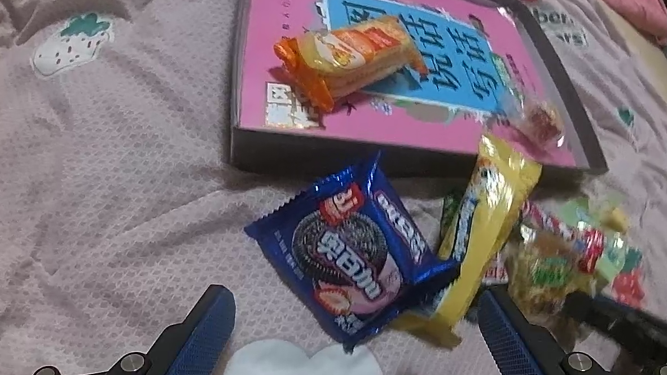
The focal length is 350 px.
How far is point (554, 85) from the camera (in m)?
0.306
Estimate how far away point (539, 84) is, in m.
0.309
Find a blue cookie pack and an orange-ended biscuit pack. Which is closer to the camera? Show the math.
Blue cookie pack: at (345, 243), depth ≈ 14.2 cm
Orange-ended biscuit pack: at (330, 65), depth ≈ 17.5 cm
Compare the depths: 14.2 < 17.5
Closer: blue cookie pack
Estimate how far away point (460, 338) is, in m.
0.164
